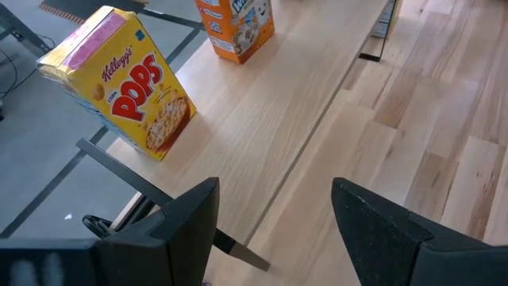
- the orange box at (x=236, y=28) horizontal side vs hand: Left
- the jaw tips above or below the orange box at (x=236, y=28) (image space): Below
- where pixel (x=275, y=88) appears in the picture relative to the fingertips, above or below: Above
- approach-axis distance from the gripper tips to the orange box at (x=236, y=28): 21 cm
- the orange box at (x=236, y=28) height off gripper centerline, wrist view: Up 8 cm
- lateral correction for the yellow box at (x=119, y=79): Left
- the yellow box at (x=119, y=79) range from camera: 20 cm
